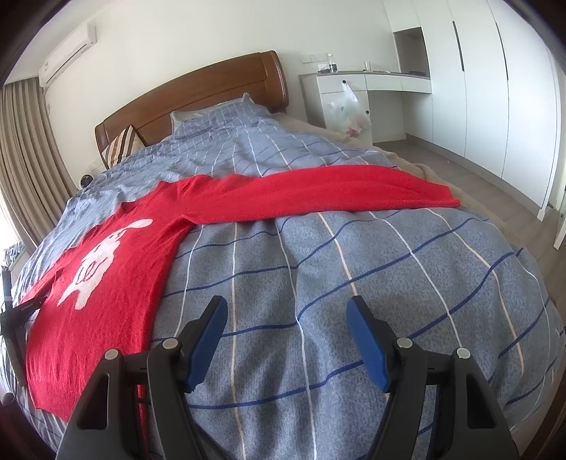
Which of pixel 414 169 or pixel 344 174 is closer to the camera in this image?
pixel 344 174

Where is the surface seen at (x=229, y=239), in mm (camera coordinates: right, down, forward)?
(-60, -4, 223)

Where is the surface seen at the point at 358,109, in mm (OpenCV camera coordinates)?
(546, -1006, 1361)

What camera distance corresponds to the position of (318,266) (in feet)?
0.555

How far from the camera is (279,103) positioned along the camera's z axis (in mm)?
1536

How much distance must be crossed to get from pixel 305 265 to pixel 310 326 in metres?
0.059

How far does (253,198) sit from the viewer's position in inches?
10.89

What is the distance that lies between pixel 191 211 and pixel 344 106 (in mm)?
1534

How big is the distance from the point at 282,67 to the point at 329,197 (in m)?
1.953

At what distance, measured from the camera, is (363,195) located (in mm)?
209

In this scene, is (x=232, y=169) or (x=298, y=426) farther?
(x=232, y=169)

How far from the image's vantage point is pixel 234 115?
122.7 centimetres

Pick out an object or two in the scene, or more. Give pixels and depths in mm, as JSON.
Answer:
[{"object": "wooden headboard", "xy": [198, 99], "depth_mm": 1380}]

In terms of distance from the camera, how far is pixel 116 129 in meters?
1.301

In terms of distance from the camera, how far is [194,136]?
1.145 meters

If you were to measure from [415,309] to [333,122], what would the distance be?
163.1cm

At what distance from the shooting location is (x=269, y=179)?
30.2cm

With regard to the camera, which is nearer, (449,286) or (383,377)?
(383,377)
